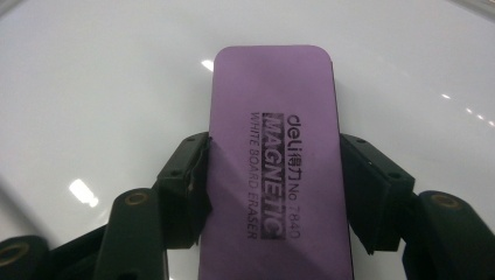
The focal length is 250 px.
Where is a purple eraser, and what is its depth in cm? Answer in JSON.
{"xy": [276, 236], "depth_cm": 7.7}
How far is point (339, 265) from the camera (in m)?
0.075
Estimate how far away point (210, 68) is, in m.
0.142
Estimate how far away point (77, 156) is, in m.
0.129
